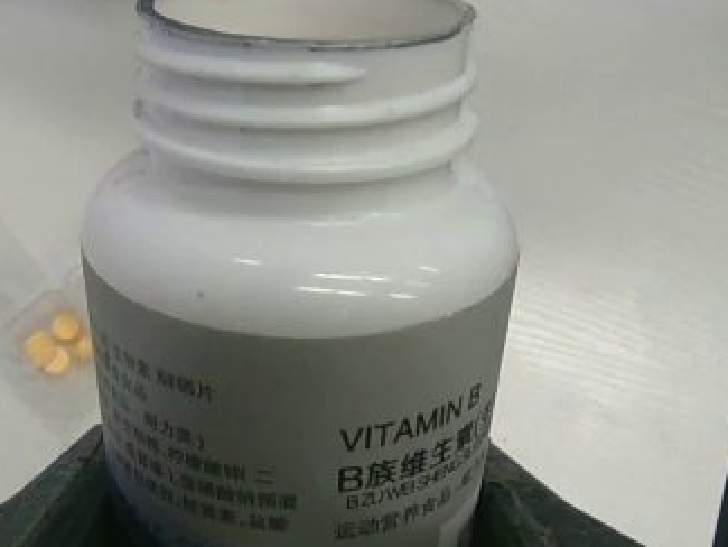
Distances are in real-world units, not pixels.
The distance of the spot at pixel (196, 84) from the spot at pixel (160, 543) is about 54 mm.
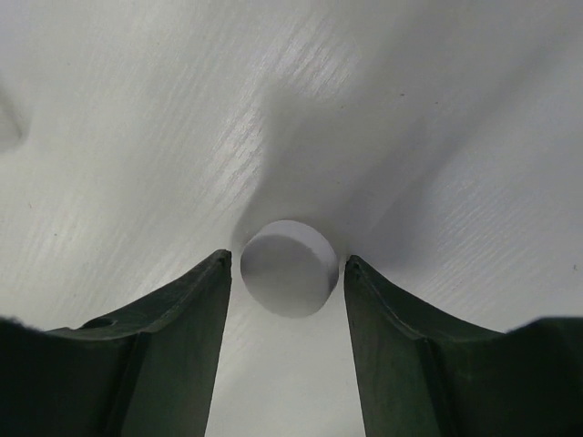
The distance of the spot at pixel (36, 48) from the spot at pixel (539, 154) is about 184 mm.
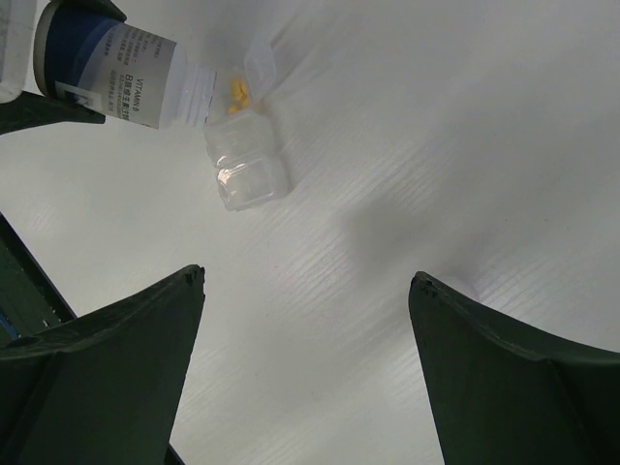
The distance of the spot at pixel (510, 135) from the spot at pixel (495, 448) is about 178 mm.
